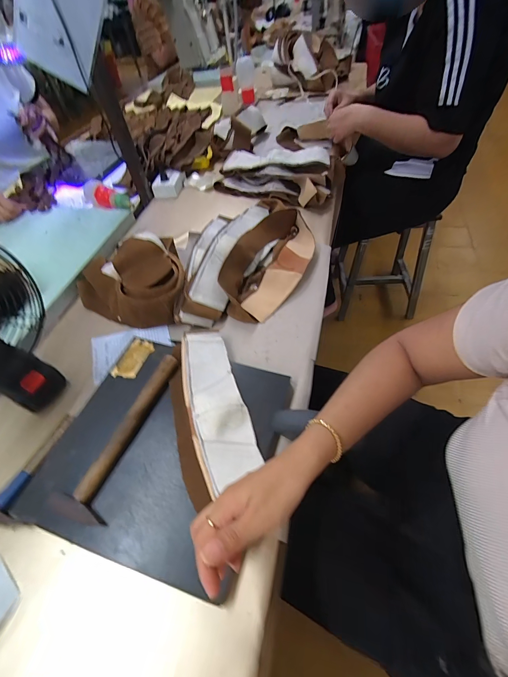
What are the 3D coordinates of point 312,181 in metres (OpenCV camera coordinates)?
(0.151, -0.407, 0.802)

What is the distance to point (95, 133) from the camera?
1143 millimetres

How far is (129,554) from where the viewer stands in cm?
37.0

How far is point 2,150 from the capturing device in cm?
96.0

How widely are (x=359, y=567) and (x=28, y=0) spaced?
111.2cm

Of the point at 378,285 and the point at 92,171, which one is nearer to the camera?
the point at 92,171

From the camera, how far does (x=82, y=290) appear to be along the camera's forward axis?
0.674m

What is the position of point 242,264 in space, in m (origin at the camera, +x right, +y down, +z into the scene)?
(-0.024, -0.153, 0.645)

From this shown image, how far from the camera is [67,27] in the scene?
61.4 cm

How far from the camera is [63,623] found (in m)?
0.350

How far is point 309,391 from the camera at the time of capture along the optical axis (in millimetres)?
510

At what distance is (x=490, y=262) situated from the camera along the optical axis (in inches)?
63.59

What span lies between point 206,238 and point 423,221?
81.8 cm

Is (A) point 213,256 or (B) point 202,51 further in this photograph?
(B) point 202,51

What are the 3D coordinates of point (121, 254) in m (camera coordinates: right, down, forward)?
(-0.278, -0.176, 0.649)

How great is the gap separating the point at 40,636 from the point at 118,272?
0.555 meters

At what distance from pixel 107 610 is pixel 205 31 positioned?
241.7 centimetres

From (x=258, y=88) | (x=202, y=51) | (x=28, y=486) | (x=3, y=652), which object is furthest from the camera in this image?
(x=202, y=51)

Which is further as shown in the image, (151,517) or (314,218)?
(314,218)

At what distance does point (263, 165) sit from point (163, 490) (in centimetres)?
80.7

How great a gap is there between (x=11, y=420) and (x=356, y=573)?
22.77 inches

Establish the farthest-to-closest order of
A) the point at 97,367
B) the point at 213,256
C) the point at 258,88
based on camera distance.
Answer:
the point at 258,88, the point at 213,256, the point at 97,367

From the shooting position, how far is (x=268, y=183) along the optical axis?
85.0 centimetres
